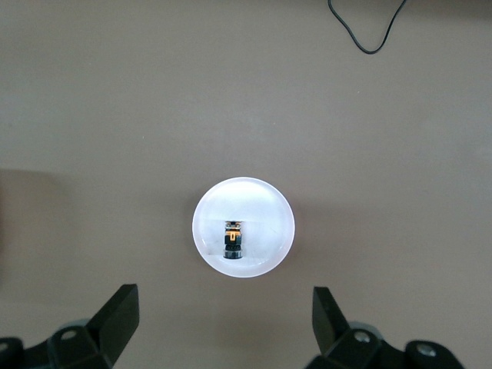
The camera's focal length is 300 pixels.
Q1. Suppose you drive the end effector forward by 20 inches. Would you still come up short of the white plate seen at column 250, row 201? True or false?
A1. False.

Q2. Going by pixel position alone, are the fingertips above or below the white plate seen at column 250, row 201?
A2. Below.

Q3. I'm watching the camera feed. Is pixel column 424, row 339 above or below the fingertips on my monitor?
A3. Below.

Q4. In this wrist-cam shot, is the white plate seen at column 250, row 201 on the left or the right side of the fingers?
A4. right

